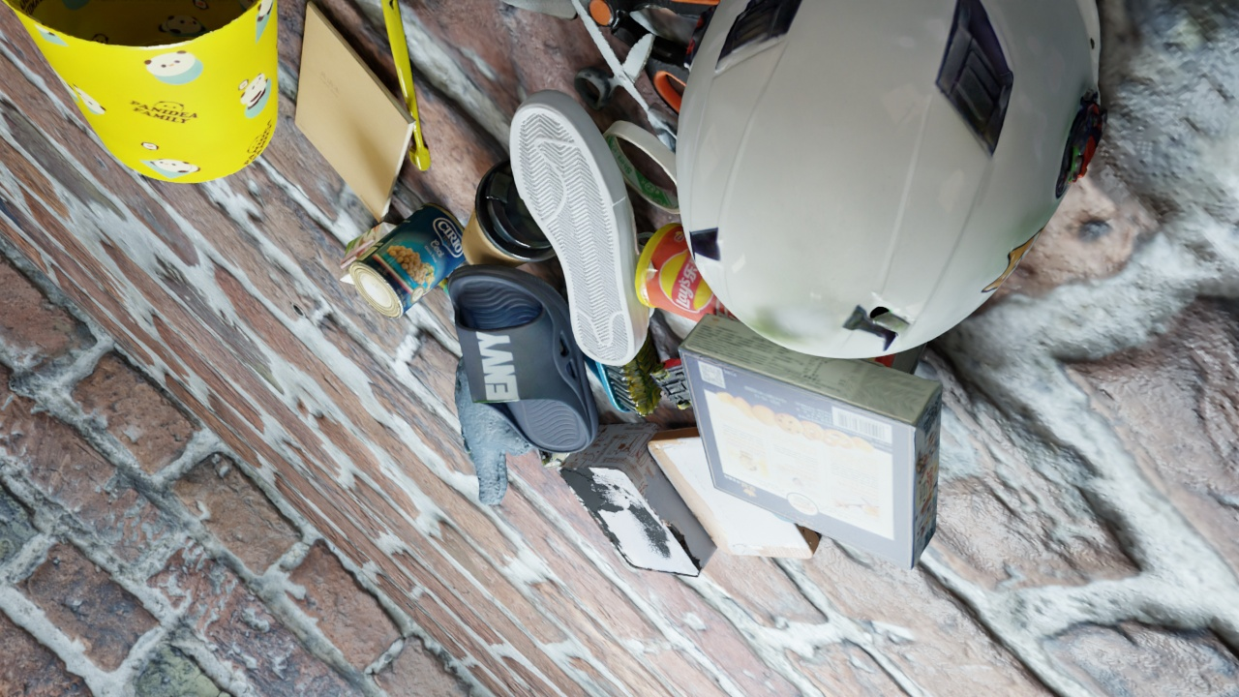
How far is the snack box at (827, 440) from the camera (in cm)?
66.8
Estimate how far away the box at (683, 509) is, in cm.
97.7
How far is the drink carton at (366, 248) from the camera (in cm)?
104.8
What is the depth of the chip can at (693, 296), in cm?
67.3
